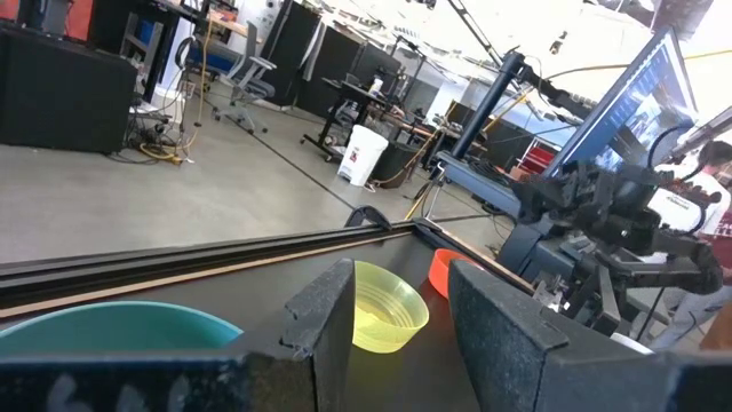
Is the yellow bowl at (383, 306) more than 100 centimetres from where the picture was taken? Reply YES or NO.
NO
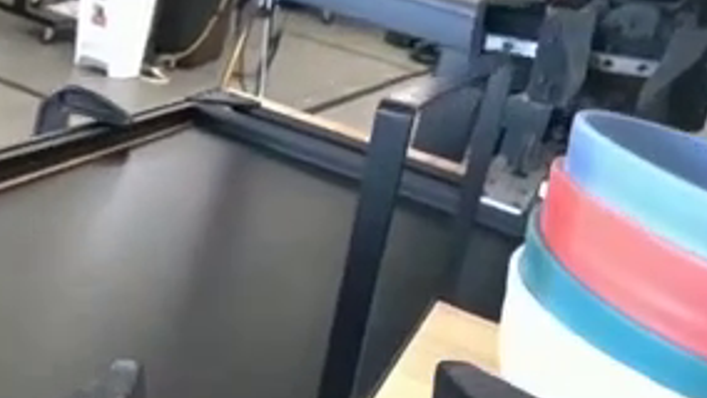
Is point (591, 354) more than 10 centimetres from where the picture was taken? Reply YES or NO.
YES
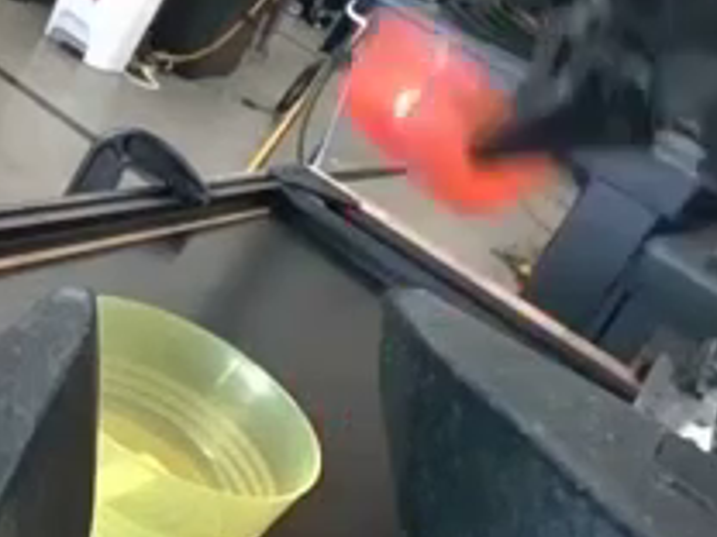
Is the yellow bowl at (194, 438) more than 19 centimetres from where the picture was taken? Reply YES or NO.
YES
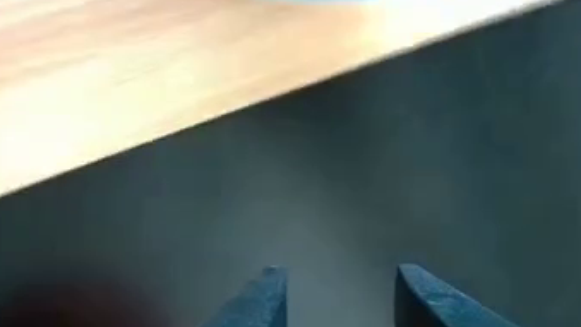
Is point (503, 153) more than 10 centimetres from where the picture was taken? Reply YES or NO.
YES
